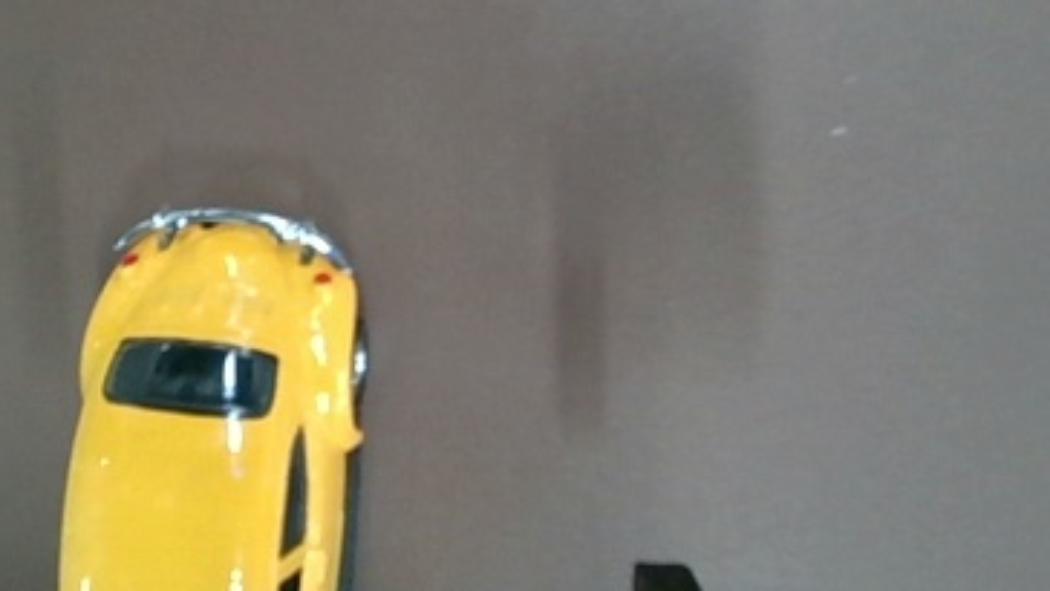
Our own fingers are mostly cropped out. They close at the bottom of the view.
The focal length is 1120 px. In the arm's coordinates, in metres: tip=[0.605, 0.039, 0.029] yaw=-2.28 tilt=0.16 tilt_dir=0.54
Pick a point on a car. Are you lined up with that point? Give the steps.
Car: pixel (209, 569)
Spot straight below the gripper: (325, 562)
Gap right in the picture ≈ -0.015 m
Gap up in the picture ≈ 0.003 m
Picture right, in the arm's axes = (cos(yaw), sin(yaw)) = (cos(-2.28), sin(-2.28)) = (-0.651, -0.759)
Picture up, in the arm's axes = (-sin(yaw), cos(yaw)) = (0.759, -0.651)
Move = gap right × picture right + gap up × picture up = -0.015 × (-0.651, -0.759) + 0.003 × (0.759, -0.651) = (0.012, 0.009) m
New position = tip + move = (0.605, 0.039) + (0.012, 0.009) = (0.617, 0.048) m
Length of the move = √(0.012² + 0.009²) = 0.015 m
Lined up (within 0.02 m)? 0.015 < 0.02, so yes
